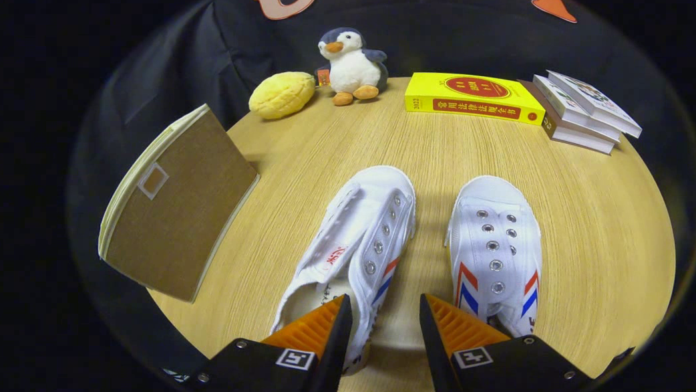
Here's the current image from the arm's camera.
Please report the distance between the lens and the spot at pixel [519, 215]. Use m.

0.140m.

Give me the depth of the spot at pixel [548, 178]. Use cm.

20.1cm.

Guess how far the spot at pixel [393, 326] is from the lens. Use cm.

15.9cm.

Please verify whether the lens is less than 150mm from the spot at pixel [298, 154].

No.

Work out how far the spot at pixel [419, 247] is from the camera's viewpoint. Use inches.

8.0in.

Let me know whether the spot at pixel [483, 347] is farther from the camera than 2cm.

Yes.

